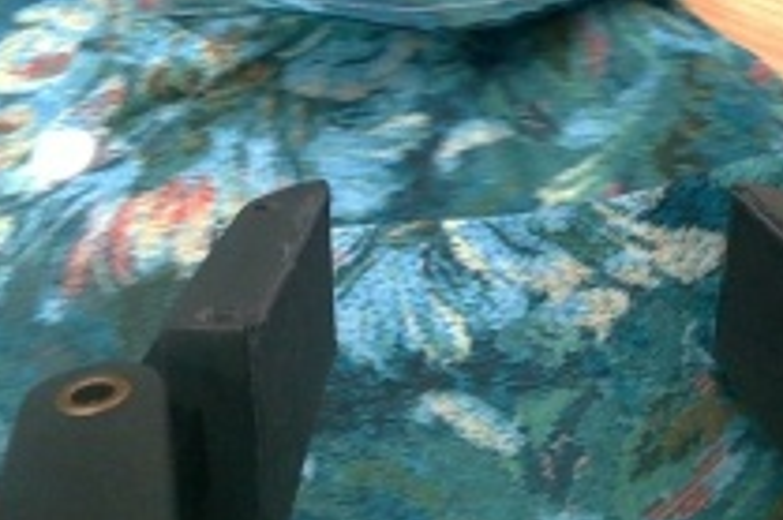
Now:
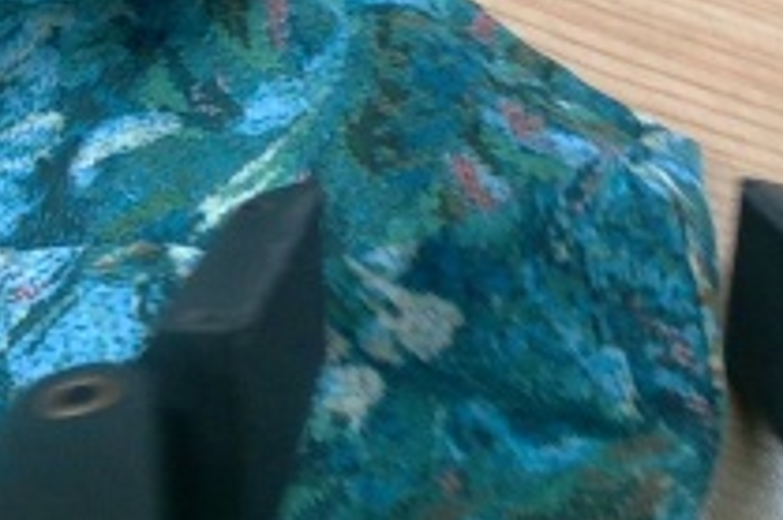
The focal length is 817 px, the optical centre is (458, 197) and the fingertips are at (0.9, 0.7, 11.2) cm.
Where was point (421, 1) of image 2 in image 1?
[711, 50]
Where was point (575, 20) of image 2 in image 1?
out of view
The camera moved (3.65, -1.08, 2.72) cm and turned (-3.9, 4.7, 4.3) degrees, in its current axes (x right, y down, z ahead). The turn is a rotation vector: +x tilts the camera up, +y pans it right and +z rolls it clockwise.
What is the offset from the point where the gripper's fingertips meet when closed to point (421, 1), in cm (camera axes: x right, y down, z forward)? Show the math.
Match in image 1: (711, 50)
Lens distortion: small
Without the rotation = (711, 50) rotated by (3.9, -4.7, -4.3) degrees = (629, -21)
Disparity in x = 629 - 421 = 208 px
Pixels from centre = 629 - 458 = 171 px
Depth = (focal length · move right - pixels from centre · move ahead) / disparity = (817 · 3.65 - 171 · 2.72) / 208 = (2982.05 - 465.12) / 208 = 2516.93 / 208 = 12.1 cm
Right of the camera = (x - centre x) · depth / focal length = (421 - 458) · 12.1 / 817 = -0.5 cm
Down from the camera = (y - centre y) · depth / focal length = (1 - 197) · 12.1 / 817 = -2.9 cm
From the fingertips = (right, down, depth) - fingertips = (-0.5, -2.9, 12.1) - (0.9, 0.7, 11.2) = (-1.4, -3.6, 0.9) cm
Would closing now pinch that exact spot? no
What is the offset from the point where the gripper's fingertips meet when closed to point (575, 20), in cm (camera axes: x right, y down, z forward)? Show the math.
Match in image 1: out of view, so can't triangulate
Depth ≈ 13.4 cm
Right of the camera = (x - centre x) · depth / focal length = (575 - 458) · 13.4 / 817 = 1.9 cm
Down from the camera = (y - centre y) · depth / focal length = (20 - 197) · 13.4 / 817 = -2.9 cm
From the fingertips = (right, down, depth) - fingertips = (1.9, -2.9, 13.4) - (0.9, 0.7, 11.2) = (1.0, -3.6, 2.2) cm
Would closing now pinch that exact spot? no
